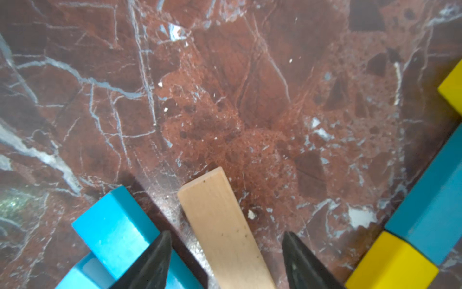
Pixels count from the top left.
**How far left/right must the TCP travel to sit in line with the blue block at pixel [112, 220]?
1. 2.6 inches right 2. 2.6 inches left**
2

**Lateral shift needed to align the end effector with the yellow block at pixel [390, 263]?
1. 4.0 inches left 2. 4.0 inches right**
2

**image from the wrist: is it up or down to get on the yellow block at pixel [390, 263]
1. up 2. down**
2

